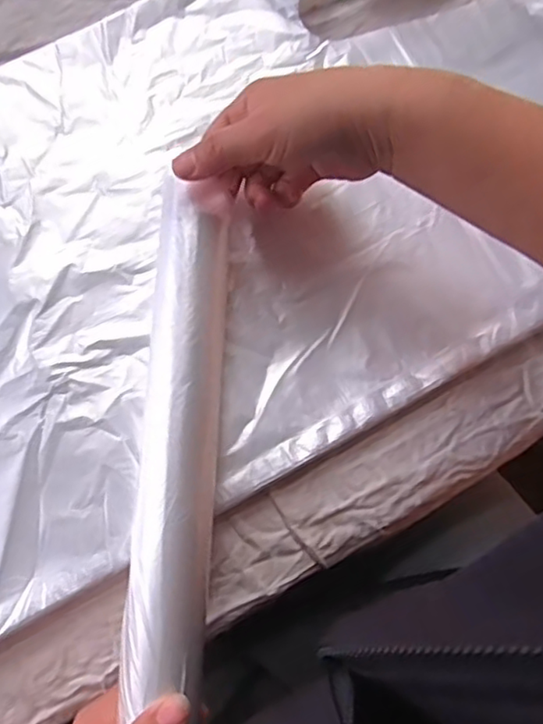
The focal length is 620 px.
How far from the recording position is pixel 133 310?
0.360 meters

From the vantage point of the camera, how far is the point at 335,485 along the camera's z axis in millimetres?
363

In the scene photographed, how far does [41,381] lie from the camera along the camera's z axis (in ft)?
1.115

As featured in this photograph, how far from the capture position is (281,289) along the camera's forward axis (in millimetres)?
379

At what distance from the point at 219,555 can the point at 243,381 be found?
0.324ft

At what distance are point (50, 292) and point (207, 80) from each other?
0.173 m

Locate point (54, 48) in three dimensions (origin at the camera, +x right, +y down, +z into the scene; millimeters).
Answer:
(-143, -204, 389)

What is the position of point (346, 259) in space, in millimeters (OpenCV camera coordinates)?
(44, -63, 386)

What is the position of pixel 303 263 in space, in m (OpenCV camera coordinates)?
(0.018, -0.060, 0.384)

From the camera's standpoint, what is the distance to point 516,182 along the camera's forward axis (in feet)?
0.959

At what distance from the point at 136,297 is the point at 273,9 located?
0.214 metres

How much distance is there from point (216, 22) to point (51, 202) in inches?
6.46

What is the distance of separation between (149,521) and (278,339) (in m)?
0.131

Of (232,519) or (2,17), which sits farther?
(2,17)

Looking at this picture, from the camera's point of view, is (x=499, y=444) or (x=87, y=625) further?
(x=499, y=444)

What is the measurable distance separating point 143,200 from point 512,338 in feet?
0.773

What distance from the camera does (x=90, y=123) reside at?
384 millimetres

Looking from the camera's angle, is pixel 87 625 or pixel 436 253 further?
pixel 436 253

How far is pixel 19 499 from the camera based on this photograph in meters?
0.325

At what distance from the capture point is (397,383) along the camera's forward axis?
0.369 metres

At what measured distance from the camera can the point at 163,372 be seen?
0.324 m
